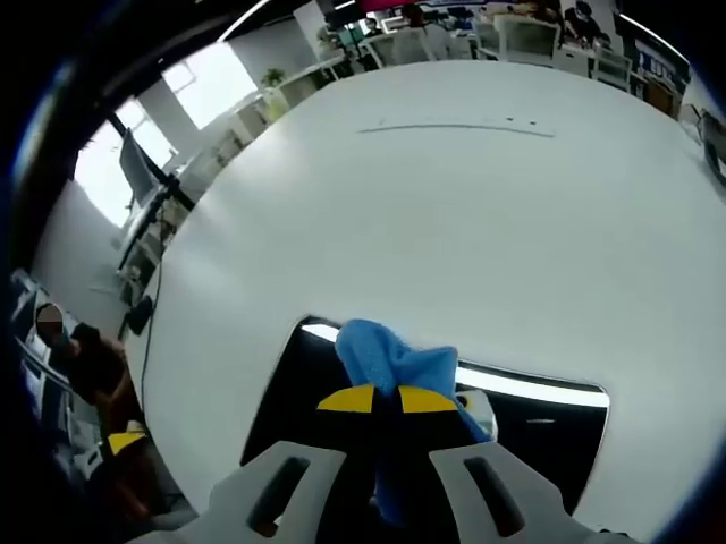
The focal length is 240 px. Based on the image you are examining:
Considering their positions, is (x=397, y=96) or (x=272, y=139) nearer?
(x=397, y=96)

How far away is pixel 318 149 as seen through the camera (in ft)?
1.162

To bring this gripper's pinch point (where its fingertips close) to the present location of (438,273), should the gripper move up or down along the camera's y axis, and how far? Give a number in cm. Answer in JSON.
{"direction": "up", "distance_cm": 5.7}

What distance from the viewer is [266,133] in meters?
0.600

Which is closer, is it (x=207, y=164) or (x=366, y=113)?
(x=366, y=113)

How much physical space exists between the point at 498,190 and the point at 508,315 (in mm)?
120

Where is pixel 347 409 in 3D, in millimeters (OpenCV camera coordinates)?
(-11, 51, 81)

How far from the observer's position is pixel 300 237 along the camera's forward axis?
24.0 cm

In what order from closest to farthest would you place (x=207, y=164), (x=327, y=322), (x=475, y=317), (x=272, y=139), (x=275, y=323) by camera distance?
1. (x=475, y=317)
2. (x=327, y=322)
3. (x=275, y=323)
4. (x=272, y=139)
5. (x=207, y=164)

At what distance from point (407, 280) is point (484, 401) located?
10.0 cm

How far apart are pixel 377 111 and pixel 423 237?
33.8cm

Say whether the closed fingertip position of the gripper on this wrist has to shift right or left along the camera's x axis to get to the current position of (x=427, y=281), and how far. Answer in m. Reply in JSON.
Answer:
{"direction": "right", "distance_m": 0.025}

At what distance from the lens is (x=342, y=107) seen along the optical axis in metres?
0.465

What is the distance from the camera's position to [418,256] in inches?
7.14

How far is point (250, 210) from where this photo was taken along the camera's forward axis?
1.060 ft

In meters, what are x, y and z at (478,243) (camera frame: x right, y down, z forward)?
(0.078, -0.025, 0.170)

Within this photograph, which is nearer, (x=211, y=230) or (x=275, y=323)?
(x=275, y=323)

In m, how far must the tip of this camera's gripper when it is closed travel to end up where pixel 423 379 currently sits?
0.023

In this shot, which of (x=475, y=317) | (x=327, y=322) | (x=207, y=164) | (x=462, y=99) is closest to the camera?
(x=475, y=317)

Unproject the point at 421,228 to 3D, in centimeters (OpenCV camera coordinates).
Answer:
(3.7, -4.0, 19.4)

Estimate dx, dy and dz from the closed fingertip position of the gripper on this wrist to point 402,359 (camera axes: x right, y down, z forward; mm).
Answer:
(1, -14, -15)

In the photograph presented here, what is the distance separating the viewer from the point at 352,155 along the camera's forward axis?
0.982 feet

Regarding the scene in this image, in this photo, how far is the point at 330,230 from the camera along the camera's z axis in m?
0.229

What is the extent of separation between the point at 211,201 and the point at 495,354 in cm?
59.9

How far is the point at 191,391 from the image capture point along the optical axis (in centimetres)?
18.6

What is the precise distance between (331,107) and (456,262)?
1.852 feet

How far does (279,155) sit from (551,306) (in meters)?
0.496
